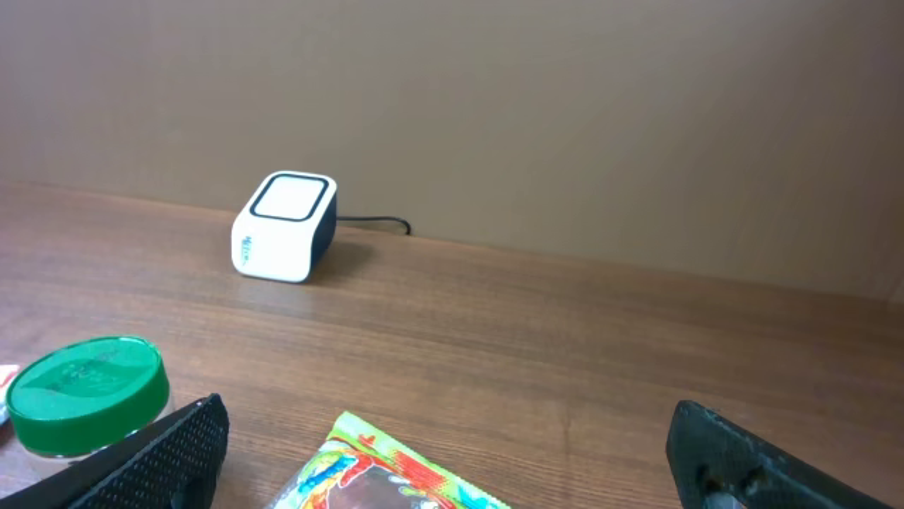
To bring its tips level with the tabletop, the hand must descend 184 millimetres.
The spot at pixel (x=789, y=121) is 206 millimetres above the tabletop.
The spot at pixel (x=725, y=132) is 186 millimetres above the tabletop.
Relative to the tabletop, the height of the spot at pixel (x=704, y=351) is 0 millimetres.
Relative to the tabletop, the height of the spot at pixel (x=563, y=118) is 180 millimetres.
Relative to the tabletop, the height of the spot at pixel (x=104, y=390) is 82 millimetres.
